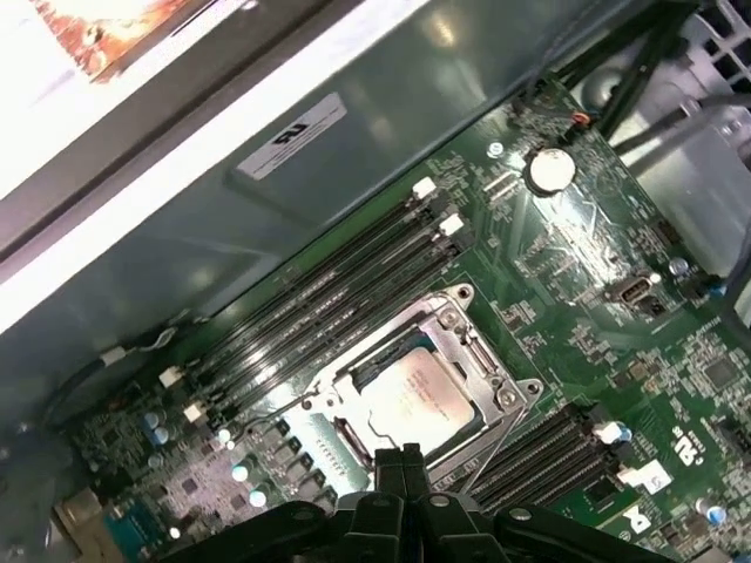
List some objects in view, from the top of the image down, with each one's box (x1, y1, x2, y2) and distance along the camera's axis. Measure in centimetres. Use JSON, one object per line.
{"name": "copper heatsink", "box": [31, 0, 209, 81], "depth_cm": 25.0}
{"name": "black cable", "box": [523, 0, 604, 103], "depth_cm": 20.8}
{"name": "black cable", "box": [556, 2, 665, 89], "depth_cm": 23.2}
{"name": "black cable", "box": [596, 5, 696, 140], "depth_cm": 21.8}
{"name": "green motherboard", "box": [68, 84, 751, 561], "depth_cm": 21.8}
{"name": "black cable", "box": [614, 94, 751, 156], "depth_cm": 22.8}
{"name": "black cable", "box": [724, 222, 751, 307], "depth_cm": 18.1}
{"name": "silver CPU processor", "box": [305, 284, 543, 481], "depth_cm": 21.6}
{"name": "black cable", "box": [719, 305, 751, 357], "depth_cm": 20.2}
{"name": "black cable", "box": [40, 326, 178, 427], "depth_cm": 20.9}

